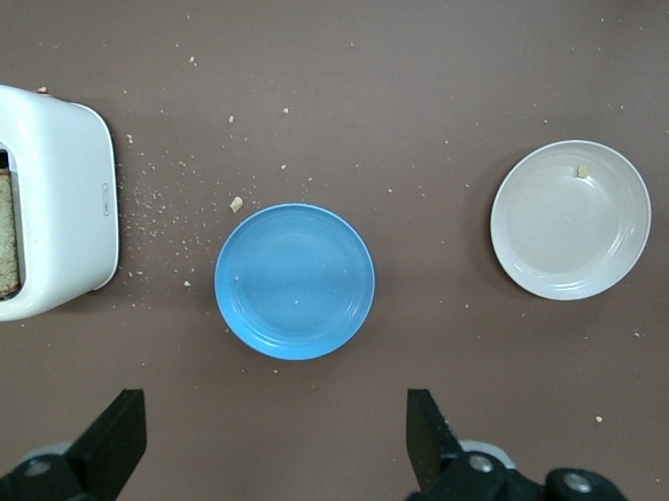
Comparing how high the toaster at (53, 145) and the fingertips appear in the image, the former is higher.
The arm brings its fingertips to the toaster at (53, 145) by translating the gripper 230 millimeters to the left, 121 millimeters up and 267 millimeters forward.
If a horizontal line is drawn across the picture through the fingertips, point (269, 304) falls above it.
